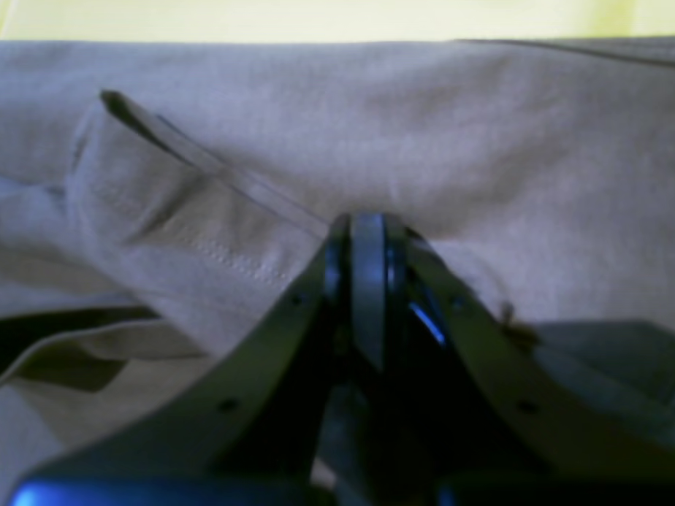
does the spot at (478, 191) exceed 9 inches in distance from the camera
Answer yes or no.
no
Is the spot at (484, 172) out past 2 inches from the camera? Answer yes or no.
yes
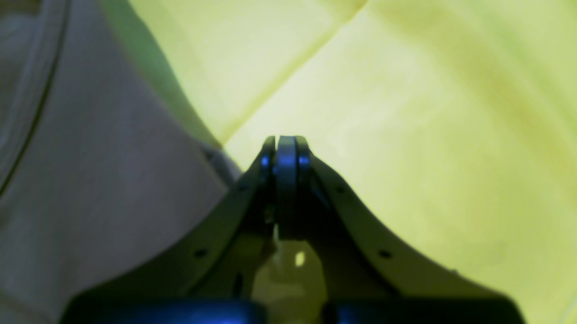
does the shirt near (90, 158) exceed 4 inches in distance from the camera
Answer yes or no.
yes
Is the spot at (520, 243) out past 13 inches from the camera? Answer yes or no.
no
